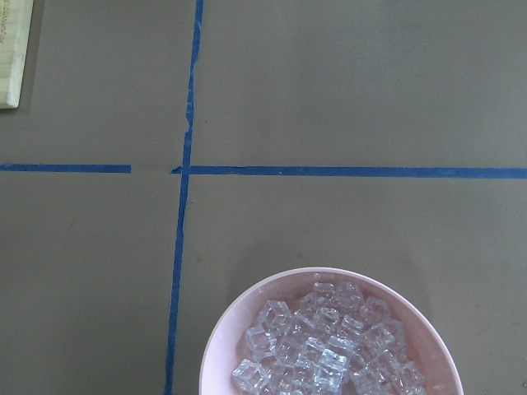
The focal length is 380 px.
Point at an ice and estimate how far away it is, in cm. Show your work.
Location: (275, 317)
Edges: (267, 330), (285, 303)
Size in the image = sqrt((285 - 267)**2 + (330 - 303)**2) = 32 px
True size ~ 3.1 cm
Depth = focal length * true size / size in the image = 380 * 3.1 / 32 = 36.8 cm
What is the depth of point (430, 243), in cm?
37.4
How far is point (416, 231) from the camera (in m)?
0.378
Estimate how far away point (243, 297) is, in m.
0.313
